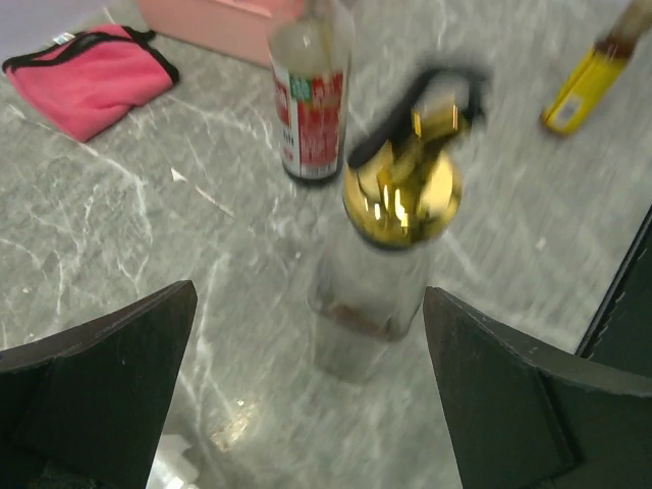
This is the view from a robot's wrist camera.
To line up with the small yellow bottle @ (605, 61), the gripper must shift right.
Right now, the tall bottle @ (311, 46) is 196mm from the gripper tips.
